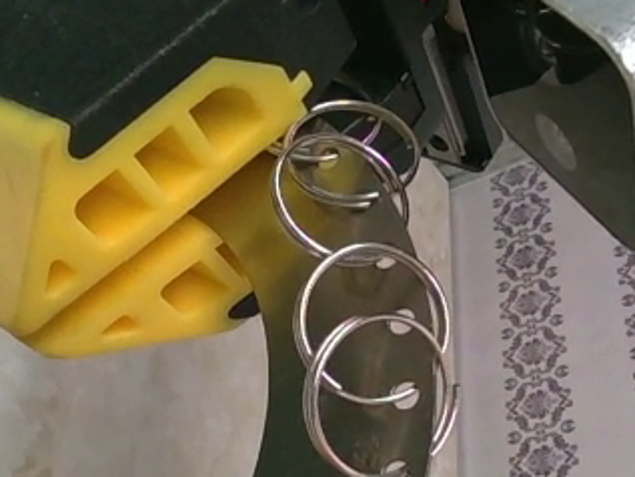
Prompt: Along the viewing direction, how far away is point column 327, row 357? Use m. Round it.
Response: 0.11

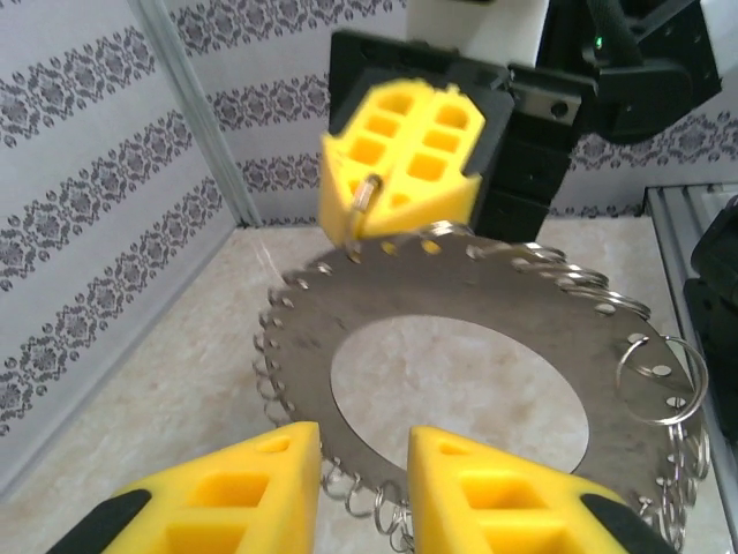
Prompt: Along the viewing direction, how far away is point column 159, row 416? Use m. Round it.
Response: 0.56

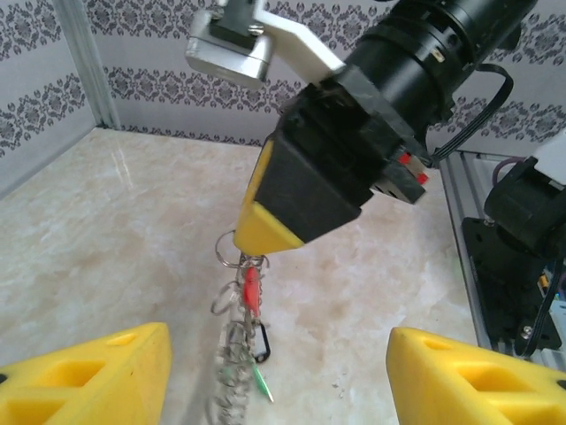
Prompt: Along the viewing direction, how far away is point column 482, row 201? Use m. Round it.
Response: 0.56

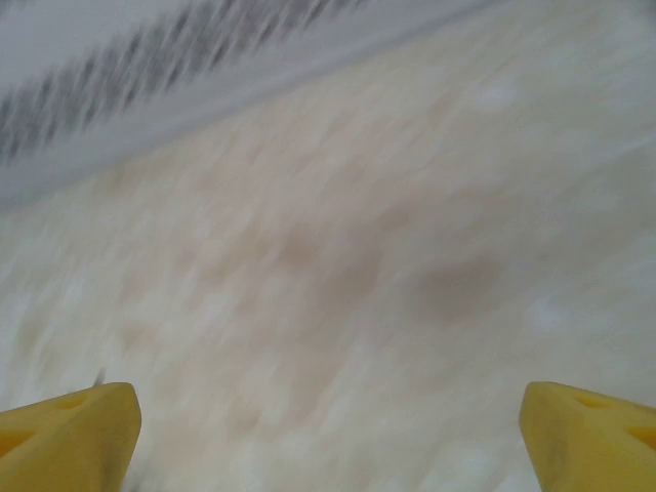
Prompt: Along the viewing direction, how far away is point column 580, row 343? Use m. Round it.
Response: 0.23

